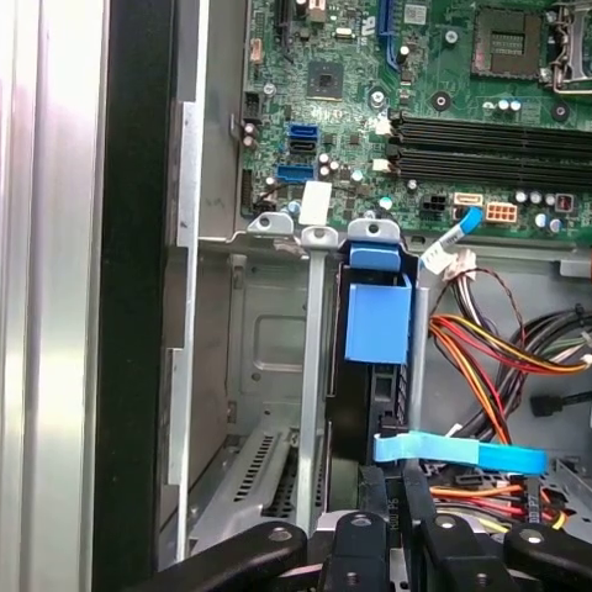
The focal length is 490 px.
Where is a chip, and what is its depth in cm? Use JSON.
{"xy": [324, 74], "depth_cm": 30.3}
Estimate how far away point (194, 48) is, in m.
0.151
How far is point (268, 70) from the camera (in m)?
0.302
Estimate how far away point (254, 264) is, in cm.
32.2
